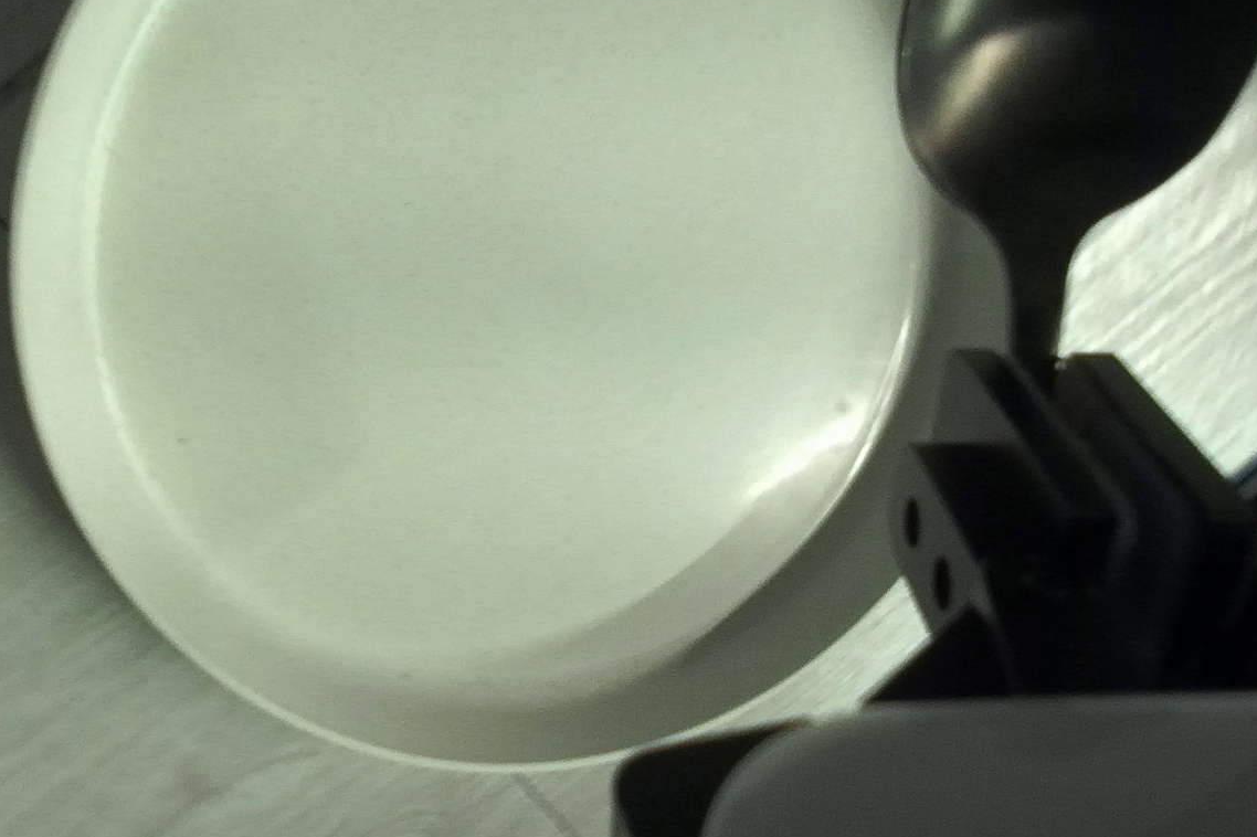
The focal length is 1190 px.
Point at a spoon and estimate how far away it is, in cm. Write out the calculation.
Location: (1094, 24)
Endpoints: (899, 33), (1226, 117)
Size in pixels = √((1226 - 899)² + (117 - 33)²) = 338 px
Real size ≈ 4.0 cm
Distance from the camera = focal length × real size / size in pixels = 1190 × 4.0 / 338 = 14.1 cm
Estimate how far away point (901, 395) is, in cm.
33.2
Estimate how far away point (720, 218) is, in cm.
30.9
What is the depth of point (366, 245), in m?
0.286
